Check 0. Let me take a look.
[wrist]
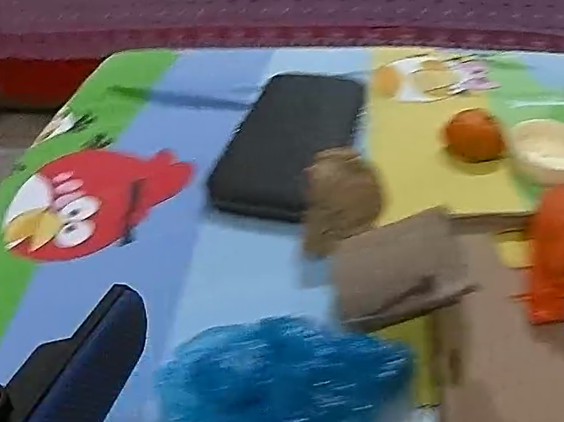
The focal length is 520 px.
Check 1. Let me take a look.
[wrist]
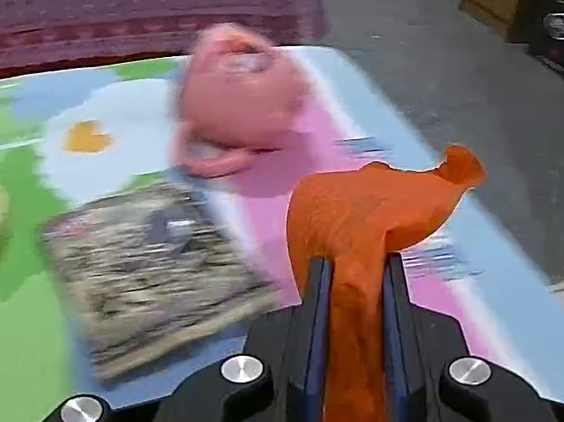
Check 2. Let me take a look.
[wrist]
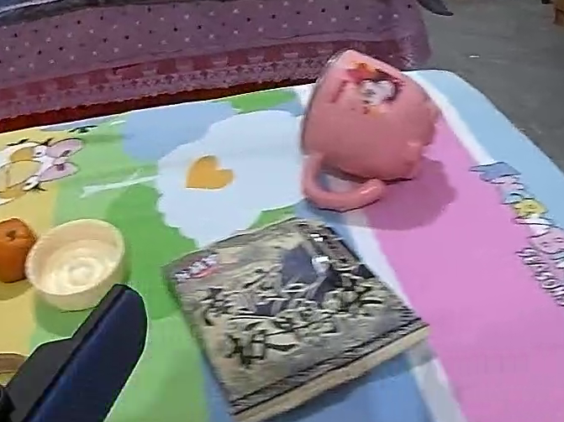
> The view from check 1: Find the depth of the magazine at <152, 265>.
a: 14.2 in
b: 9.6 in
b
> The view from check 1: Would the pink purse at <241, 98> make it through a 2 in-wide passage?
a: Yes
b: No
b
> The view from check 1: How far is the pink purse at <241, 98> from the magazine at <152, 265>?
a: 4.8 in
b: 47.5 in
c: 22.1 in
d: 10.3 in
a
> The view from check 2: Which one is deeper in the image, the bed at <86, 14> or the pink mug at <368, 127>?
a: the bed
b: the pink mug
a
